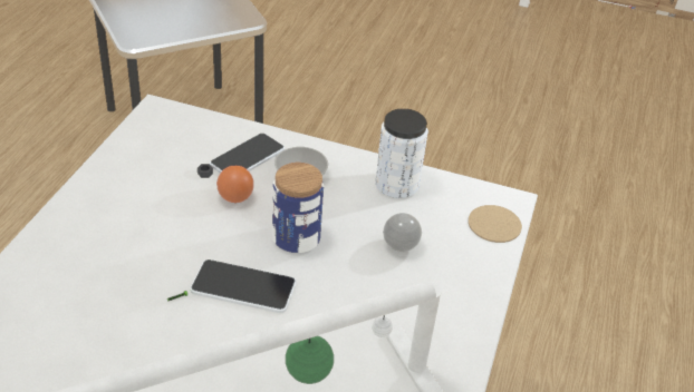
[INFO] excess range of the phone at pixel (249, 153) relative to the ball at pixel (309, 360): 0.53 m.
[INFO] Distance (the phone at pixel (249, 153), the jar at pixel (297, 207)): 0.30 m.
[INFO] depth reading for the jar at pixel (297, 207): 1.42 m.
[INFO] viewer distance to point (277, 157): 1.64 m.
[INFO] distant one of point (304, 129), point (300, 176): Point (304, 129).
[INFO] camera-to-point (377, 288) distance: 1.44 m.
